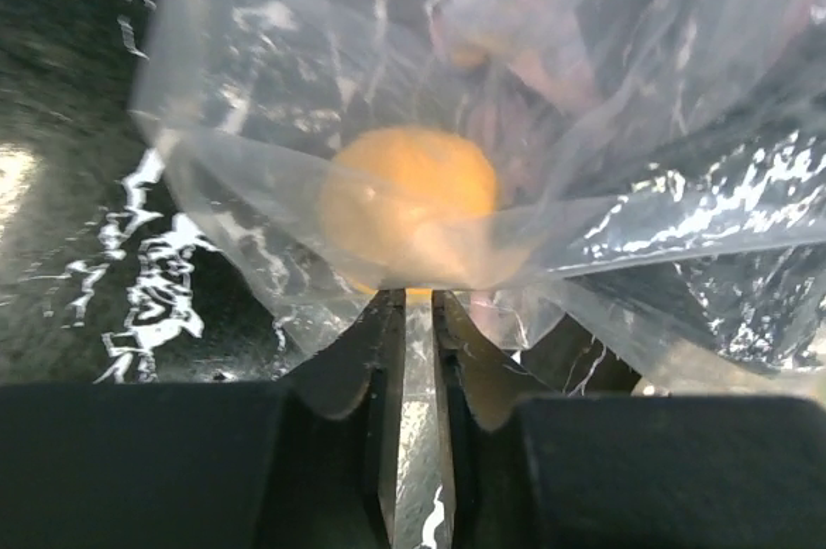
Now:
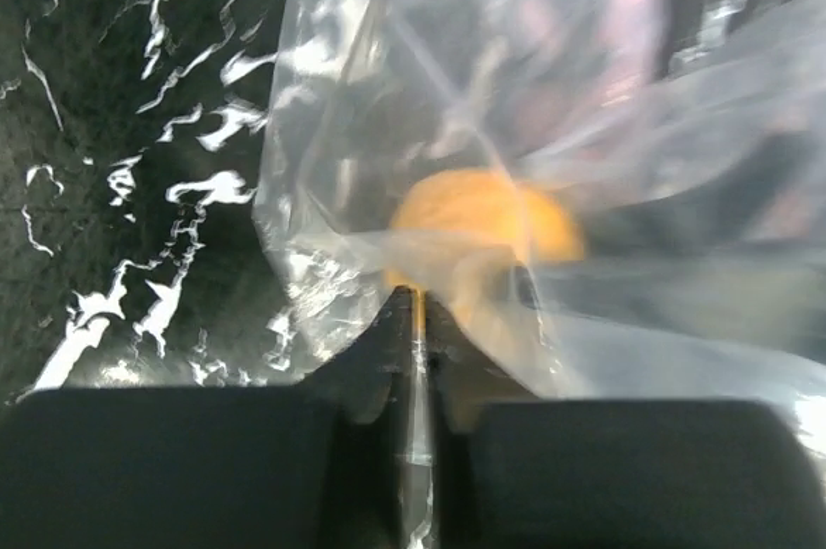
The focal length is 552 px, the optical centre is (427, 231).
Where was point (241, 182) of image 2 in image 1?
[292, 11]
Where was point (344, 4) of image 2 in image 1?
out of view
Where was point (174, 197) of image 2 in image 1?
[238, 20]
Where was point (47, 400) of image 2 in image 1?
on the gripper
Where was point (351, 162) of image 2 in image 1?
[384, 4]
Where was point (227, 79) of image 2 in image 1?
out of view
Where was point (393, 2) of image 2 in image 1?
out of view
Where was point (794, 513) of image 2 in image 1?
on the gripper
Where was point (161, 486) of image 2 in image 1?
on the gripper
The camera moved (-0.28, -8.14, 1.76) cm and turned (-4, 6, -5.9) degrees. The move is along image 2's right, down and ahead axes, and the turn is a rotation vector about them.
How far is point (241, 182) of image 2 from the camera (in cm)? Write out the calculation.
Match in image 1: (292, 11)
Lens distortion: small
Without the rotation = (292, 11) rotated by (4, -6, 5.9) degrees = (251, -59)
Disparity in y = -59 - 182 = -241 px
Pixels from centre = -59 - 231 = -290 px
Depth = (focal length * move down - pixels from centre * move ahead) / disparity = (552 * (-8.14) - (-290) * 1.76) / (-241) = (-4493.28 - (-510.4)) / (-241) = -3982.88 / (-241) = 16.5 cm
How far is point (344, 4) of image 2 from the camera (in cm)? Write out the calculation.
Match in image 1: out of view, so can't triangulate
Depth ≈ 17.2 cm
